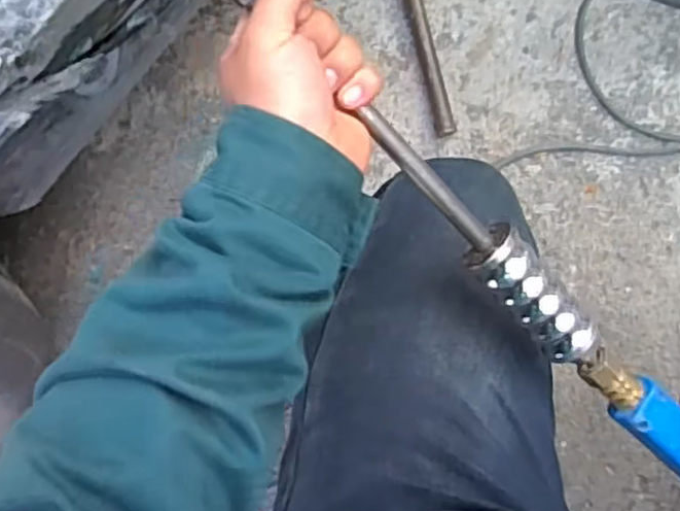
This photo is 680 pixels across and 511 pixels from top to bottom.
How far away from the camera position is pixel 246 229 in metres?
0.344

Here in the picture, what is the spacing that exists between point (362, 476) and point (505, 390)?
12.2 centimetres

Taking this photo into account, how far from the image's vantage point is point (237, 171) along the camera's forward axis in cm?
35.2

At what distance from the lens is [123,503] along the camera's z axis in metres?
0.318

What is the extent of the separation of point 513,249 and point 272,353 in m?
0.182

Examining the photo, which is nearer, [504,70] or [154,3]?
[154,3]

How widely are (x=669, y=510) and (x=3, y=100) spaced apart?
73.0cm

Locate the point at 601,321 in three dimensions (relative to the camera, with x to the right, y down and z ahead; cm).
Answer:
(28.5, 7.2, 73.5)

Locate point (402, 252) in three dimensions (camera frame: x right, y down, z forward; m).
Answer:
(0.049, -0.002, 0.535)

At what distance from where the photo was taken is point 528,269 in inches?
17.71

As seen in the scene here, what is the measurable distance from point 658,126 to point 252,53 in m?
0.534

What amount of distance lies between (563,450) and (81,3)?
63.6cm

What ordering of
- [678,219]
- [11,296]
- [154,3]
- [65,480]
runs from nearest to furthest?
[65,480] → [154,3] → [11,296] → [678,219]

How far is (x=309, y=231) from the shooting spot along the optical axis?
36.1 centimetres

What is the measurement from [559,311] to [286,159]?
22.3cm

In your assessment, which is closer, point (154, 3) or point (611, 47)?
point (154, 3)

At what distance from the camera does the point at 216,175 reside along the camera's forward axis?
35.4cm

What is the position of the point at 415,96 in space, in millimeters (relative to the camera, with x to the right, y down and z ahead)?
(86, -179, 774)

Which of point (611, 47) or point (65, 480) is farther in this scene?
point (611, 47)

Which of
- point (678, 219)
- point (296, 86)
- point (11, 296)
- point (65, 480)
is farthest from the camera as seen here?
point (678, 219)

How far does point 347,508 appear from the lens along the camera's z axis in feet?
1.585

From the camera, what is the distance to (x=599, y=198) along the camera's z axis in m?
0.734

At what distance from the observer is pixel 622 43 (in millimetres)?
726
